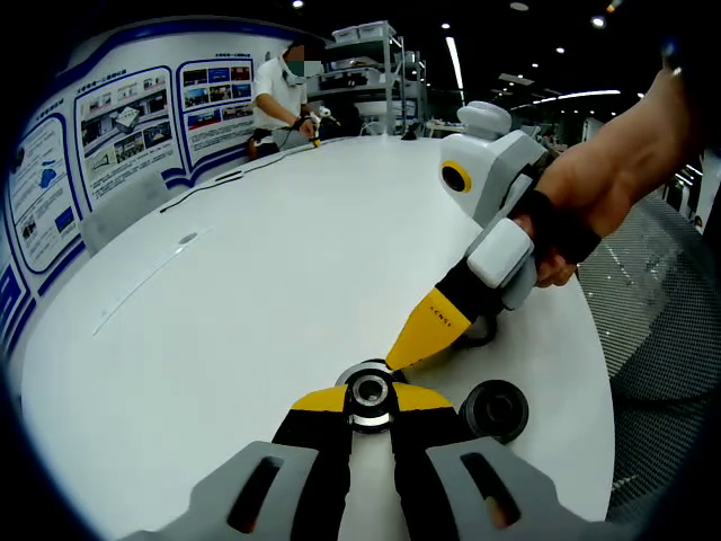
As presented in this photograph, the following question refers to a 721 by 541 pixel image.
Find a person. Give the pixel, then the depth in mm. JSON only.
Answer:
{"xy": [276, 91], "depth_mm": 1030}

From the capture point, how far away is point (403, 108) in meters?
2.373

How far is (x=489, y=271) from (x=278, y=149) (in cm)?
154.9

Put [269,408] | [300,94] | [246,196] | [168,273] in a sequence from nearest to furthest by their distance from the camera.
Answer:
[269,408], [168,273], [246,196], [300,94]

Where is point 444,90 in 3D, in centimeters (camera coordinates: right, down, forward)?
(163.7, -389.2, 367.2)

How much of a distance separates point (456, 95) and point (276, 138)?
14.939 feet

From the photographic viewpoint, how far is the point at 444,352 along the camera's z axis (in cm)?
16.0

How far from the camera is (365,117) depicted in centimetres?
218.1

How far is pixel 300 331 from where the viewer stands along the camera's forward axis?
0.601 feet

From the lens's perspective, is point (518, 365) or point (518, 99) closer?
point (518, 365)

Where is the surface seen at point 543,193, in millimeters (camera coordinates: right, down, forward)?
(106, -50, 107)

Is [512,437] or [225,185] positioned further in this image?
[225,185]

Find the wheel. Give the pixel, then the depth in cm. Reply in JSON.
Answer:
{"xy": [371, 390], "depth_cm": 12.7}

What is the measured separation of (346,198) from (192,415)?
1.291 feet

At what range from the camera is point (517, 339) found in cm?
16.0

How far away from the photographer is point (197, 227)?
15.29 inches

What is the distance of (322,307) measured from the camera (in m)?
0.204

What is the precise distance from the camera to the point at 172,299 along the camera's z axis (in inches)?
8.62

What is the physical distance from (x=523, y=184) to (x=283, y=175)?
2.210ft
